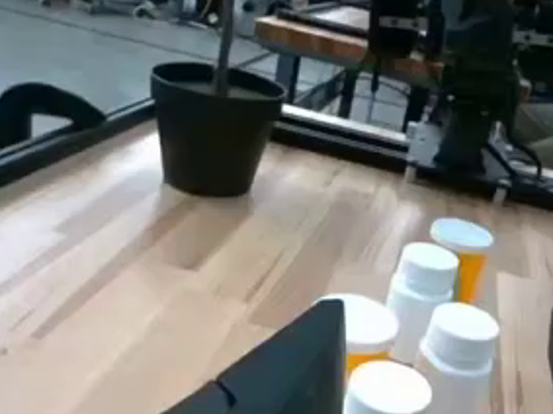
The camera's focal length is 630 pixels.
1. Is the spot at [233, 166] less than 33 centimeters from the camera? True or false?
False.
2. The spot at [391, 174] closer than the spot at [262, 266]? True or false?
False.
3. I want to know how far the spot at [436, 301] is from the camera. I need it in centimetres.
Approximately 37.9 centimeters.
